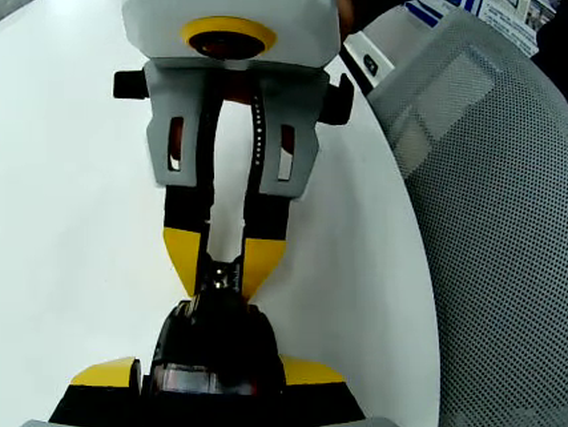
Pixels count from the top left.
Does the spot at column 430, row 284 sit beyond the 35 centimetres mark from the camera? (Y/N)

N

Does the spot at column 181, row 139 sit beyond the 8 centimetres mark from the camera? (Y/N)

Y

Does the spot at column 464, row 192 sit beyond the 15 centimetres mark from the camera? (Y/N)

Y

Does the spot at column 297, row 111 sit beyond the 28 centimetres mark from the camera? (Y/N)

N

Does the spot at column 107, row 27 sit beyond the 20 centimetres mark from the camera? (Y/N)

Y

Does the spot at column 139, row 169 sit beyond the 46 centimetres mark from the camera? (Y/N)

N

